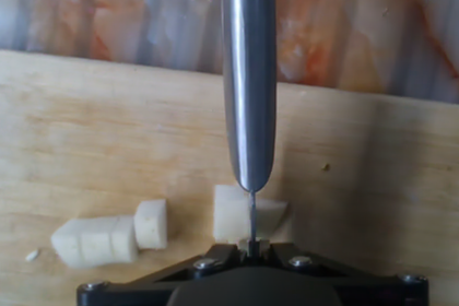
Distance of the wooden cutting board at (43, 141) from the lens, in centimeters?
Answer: 30.1 cm.
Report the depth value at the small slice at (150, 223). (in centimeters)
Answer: 27.5 cm.
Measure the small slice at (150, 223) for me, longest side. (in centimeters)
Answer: 2.7 cm.
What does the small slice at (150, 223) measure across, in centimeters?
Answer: 1.8 cm.
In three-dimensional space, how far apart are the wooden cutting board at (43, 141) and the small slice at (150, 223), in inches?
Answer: 3.4 in.
